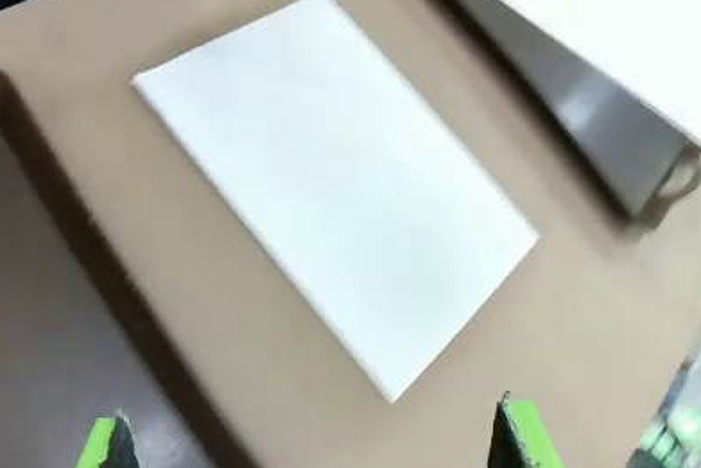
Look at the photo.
Q1. Estimate the paper @ <318, 142>'s real width, not how big it looks in the image. Give it in centimeters.
A1. About 29 centimeters.

Q2. What's the distance to the paper @ <318, 142> from the camera position? Give it in centimeters.
A2. Maybe 49 centimeters.

